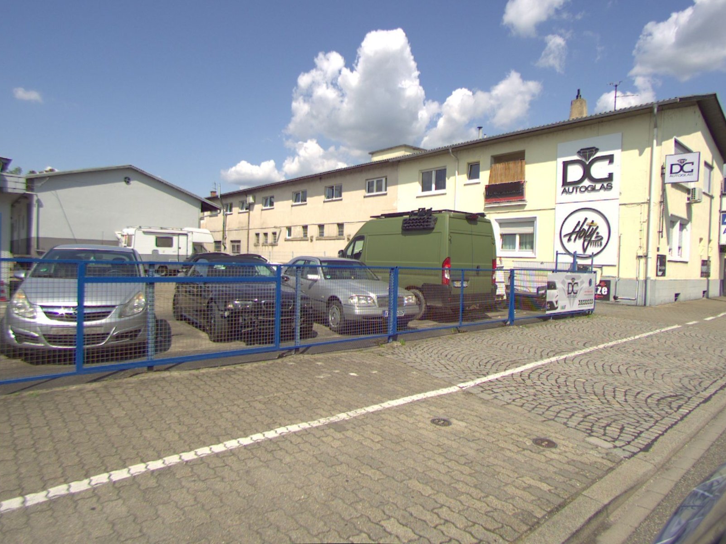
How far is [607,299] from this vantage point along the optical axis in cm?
1834

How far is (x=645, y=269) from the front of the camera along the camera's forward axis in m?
17.4

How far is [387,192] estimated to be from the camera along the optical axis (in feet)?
89.9

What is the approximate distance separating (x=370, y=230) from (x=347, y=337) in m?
4.84

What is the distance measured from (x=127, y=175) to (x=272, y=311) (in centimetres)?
2999

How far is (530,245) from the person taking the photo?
2124 cm

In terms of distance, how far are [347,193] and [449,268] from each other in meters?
22.1

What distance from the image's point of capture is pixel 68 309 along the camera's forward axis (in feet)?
14.5

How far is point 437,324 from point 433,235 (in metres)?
2.09

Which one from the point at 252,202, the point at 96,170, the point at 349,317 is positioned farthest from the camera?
the point at 252,202

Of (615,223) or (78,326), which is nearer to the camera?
(78,326)

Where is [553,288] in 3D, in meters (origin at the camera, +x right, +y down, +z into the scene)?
(4.81, 0.39, 11.61)

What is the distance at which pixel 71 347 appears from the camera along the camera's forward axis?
613 centimetres

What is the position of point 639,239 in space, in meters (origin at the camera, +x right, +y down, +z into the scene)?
(10.49, -1.21, 17.57)

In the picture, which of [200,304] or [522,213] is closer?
[200,304]

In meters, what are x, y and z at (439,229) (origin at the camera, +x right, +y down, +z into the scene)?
(1.74, -0.94, 10.40)

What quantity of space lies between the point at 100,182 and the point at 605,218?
29.9m

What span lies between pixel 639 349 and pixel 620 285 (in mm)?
11329

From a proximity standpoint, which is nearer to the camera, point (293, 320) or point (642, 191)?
point (293, 320)

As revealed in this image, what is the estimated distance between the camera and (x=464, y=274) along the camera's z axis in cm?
907

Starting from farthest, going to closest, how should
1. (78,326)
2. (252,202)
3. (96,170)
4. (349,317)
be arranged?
(252,202), (96,170), (349,317), (78,326)

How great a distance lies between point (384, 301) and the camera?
8517 millimetres

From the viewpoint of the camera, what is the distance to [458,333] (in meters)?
8.92
